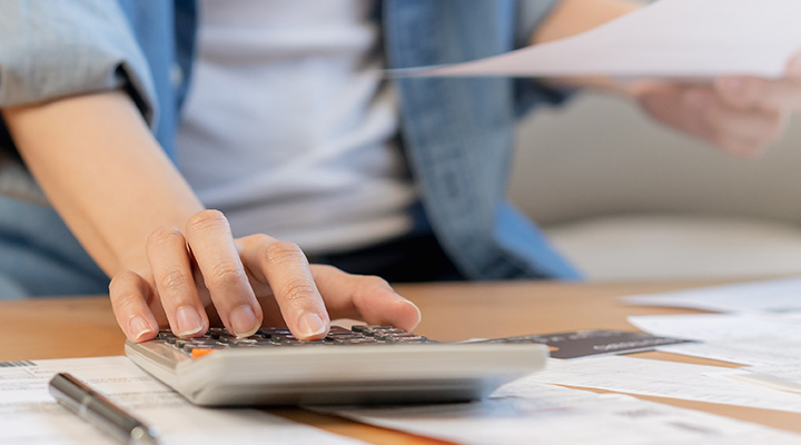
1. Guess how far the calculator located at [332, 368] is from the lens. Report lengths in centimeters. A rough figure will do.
48 cm
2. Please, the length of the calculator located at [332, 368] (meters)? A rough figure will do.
0.17 m
